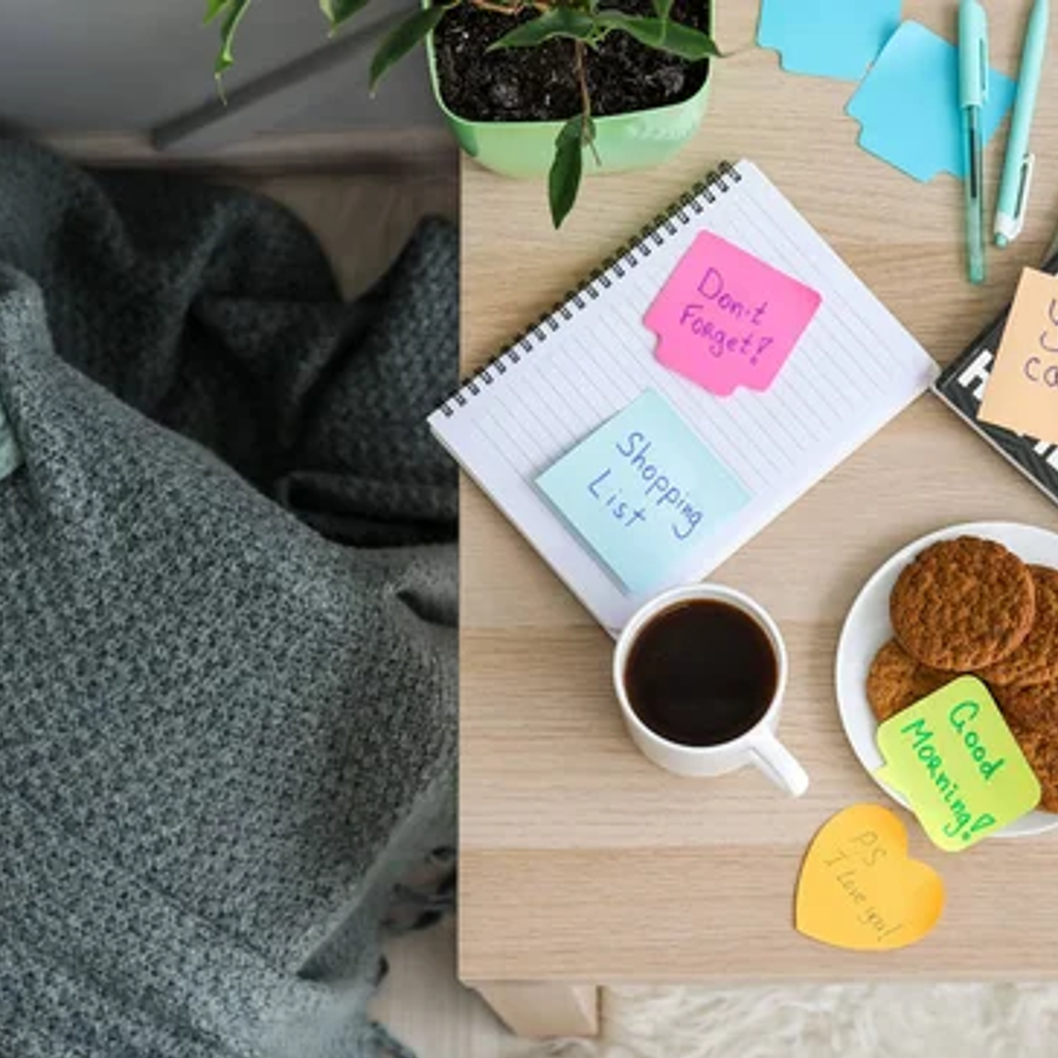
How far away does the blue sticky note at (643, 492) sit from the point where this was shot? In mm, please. approx. 1069 millimeters
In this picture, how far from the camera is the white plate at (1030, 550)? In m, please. approx. 1.067 meters
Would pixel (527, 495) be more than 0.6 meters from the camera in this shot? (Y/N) Y
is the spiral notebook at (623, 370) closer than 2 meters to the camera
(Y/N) Y
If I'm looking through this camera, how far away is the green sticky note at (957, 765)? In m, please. approx. 1.044 meters
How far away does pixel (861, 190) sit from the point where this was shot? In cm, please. approx. 110.0 centimeters
